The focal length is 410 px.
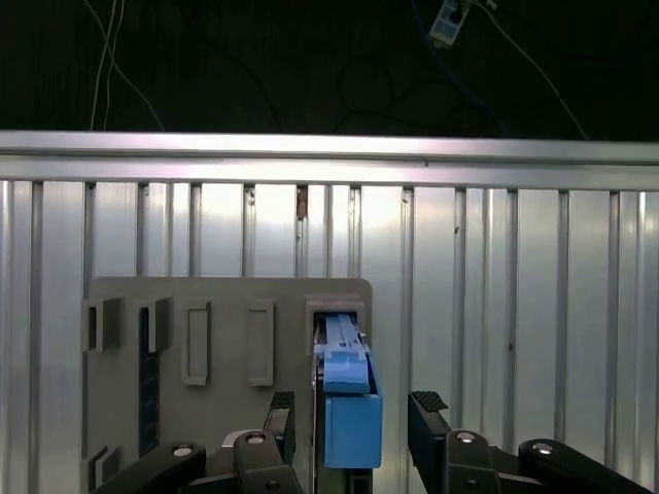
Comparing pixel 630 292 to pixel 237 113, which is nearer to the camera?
pixel 630 292

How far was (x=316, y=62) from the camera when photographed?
1.12 m

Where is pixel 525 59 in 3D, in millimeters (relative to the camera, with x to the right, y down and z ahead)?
(549, -533, 1119)

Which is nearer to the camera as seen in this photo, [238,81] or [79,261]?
[79,261]

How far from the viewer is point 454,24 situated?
3.665 ft

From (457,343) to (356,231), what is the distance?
115 millimetres

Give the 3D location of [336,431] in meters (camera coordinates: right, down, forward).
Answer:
(0.003, 0.065, 0.148)

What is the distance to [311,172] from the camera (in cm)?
30.8

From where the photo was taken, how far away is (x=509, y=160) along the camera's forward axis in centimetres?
30.8

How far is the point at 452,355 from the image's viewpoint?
309 mm

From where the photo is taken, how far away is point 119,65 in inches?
44.22

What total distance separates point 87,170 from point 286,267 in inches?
6.61

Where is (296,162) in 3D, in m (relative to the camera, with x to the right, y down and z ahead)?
(-0.023, -0.067, 0.308)

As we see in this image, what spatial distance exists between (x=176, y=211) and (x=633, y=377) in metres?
0.37

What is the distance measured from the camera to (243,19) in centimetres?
111.9

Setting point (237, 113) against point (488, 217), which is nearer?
point (488, 217)

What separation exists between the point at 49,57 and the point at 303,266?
124.0 centimetres

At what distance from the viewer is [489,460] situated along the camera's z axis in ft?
0.33

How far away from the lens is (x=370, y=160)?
30.9 centimetres

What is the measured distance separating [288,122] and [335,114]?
0.421ft
